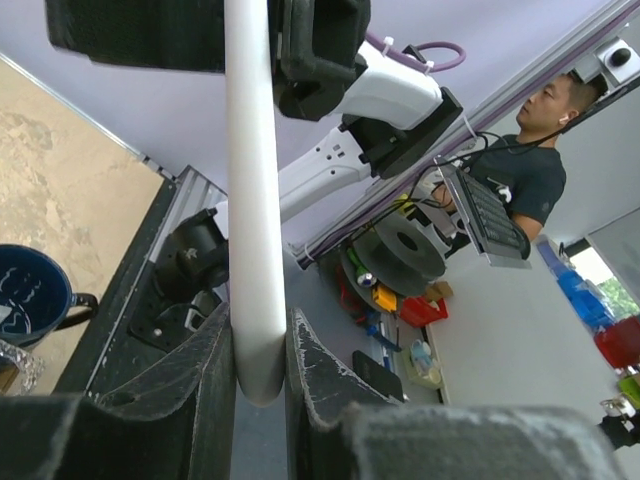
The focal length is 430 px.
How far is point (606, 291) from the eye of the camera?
253.8 cm

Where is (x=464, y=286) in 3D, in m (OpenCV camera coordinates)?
(0.994, 0.323, 3.079)

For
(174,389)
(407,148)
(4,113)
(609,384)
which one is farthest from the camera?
(609,384)

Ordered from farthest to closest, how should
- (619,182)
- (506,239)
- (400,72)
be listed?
(619,182)
(506,239)
(400,72)

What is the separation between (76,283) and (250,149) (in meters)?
0.478

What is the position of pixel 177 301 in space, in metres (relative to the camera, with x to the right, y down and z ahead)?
(-0.198, 0.085, 0.581)

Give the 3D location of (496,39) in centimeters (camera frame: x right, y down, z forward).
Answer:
(27.5, -31.5, 69.8)

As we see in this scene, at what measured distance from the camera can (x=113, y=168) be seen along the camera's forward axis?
667 millimetres

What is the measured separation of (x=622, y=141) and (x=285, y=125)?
2.344m

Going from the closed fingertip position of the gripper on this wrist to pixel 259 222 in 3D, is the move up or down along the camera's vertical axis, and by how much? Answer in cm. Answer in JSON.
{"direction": "up", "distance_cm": 3.0}

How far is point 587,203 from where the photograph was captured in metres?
2.649

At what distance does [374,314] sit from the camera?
94.5 centimetres

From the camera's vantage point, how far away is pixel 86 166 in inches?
24.74

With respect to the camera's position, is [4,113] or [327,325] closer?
[4,113]

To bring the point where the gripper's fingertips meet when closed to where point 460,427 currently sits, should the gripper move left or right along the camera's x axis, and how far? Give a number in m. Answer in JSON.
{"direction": "right", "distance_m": 0.030}

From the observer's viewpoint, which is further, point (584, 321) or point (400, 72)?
point (584, 321)

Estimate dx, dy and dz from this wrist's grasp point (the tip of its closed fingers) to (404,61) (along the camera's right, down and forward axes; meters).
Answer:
(0.100, -0.197, 0.276)

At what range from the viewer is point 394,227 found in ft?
3.094

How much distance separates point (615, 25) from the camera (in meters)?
0.647

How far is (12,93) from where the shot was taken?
59.7 cm

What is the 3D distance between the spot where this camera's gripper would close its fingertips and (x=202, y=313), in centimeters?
50.0

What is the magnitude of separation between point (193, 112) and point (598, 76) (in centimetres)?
65.7

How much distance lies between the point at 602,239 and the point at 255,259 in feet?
10.351

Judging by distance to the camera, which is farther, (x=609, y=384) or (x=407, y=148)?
(x=609, y=384)

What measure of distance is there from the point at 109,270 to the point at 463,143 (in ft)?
1.965

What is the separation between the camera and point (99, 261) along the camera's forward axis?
21.63 inches

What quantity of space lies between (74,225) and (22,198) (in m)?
0.069
